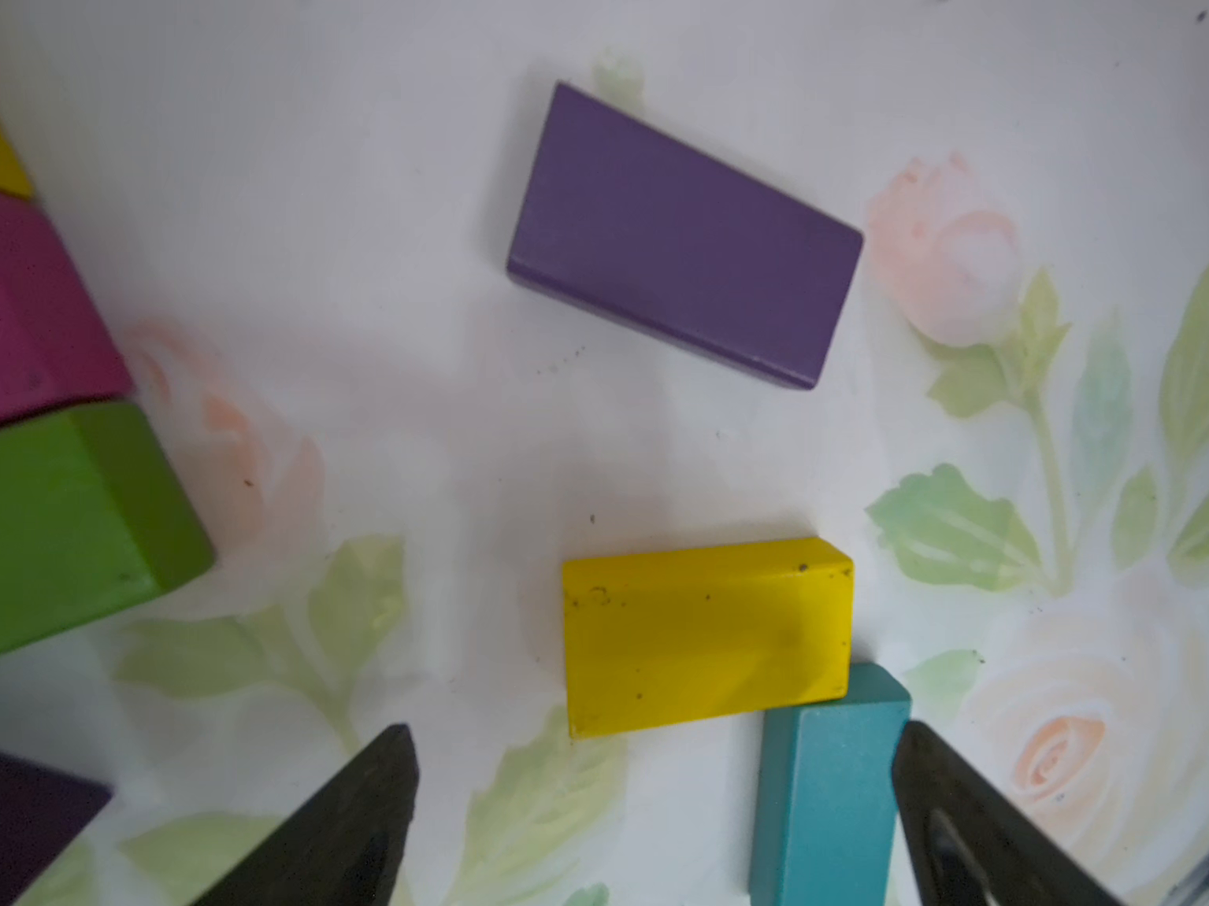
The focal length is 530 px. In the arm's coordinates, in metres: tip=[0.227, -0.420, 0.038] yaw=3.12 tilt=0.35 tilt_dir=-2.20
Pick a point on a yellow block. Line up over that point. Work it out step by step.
Yellow block: pixel (709, 637)
Going straight down, the gripper lands at: (649, 708)
Gap right in the picture ≈ 0.013 m
Gap up in the picture ≈ 0.013 m
Picture right, in the arm's axes = (cos(yaw), sin(yaw)) = (cos(3.12), sin(3.12)) = (-1.000, 0.022)
Picture up, in the arm's axes = (-sin(yaw), cos(yaw)) = (-0.022, -1.000)
Move = gap right × picture right + gap up × picture up = 0.013 × (-1.000, 0.022) + 0.013 × (-0.022, -1.000) = (-0.013, -0.013) m
Goal = tip + move = (0.227, -0.420) + (-0.013, -0.013) = (0.214, -0.433) m
Distance to move = √((-0.013)² + (-0.013)²) = 0.018 m
Lined up already (within 0.02 m)? 0.018 < 0.02, so yes
